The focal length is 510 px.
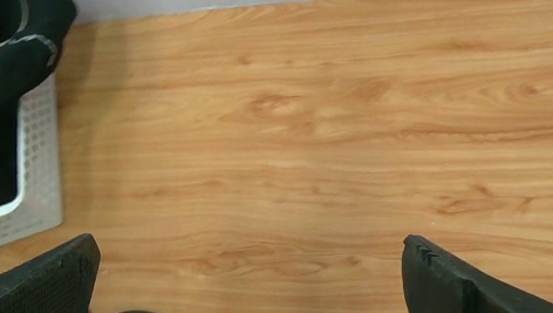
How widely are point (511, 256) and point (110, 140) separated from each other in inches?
17.76

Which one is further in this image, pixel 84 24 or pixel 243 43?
pixel 84 24

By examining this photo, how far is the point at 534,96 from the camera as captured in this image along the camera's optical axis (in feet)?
1.684

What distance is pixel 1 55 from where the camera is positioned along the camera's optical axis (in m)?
0.513

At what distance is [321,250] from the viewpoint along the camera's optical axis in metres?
0.486

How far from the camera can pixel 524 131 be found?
0.499 meters

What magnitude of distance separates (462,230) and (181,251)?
0.278 meters

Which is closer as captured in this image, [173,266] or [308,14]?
[173,266]

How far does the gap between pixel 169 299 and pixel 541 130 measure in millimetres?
404

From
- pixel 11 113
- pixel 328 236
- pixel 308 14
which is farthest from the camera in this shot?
pixel 308 14

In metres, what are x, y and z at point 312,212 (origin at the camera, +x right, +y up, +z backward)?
(0.036, -0.057, -0.506)

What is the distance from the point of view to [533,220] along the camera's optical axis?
0.457 metres

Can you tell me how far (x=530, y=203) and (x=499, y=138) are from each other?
0.072 m

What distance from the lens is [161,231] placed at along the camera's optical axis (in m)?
0.533

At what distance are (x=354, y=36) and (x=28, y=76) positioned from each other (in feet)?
1.187

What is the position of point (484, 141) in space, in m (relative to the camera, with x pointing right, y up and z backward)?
(0.207, 0.015, -0.503)

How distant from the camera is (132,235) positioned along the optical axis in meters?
0.538

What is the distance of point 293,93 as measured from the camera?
578mm

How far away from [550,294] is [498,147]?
147 mm

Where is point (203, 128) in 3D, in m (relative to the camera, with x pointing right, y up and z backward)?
(-0.085, 0.032, -0.583)

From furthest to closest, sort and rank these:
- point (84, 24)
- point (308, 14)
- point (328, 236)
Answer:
point (84, 24)
point (308, 14)
point (328, 236)

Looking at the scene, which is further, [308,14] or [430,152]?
[308,14]

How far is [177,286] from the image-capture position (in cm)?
50.0
